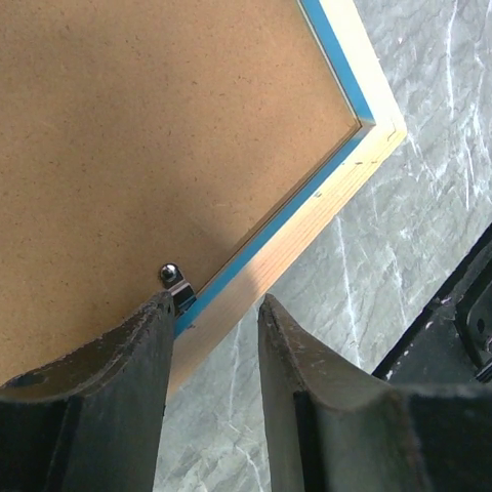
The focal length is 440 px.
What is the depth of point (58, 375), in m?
0.078
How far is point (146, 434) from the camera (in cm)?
10.1
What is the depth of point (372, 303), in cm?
22.4
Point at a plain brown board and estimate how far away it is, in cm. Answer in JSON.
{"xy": [60, 144], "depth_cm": 13.6}
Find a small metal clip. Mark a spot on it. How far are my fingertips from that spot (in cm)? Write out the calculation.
Where the fingertips would meet: pixel (215, 300), depth ≈ 14.9 cm
Small metal clip: pixel (172, 279), depth ≈ 16.3 cm
Forward = object depth - fingertip depth = 16.3 - 14.9 = 1.4 cm
Right of the fingertips ≈ -1.6 cm
Down from the fingertips ≈ -0.6 cm
Total distance = √(forward² + right² + down²) = √(1.4² + (-1.6)² + (-0.6)²) = 2.2 cm
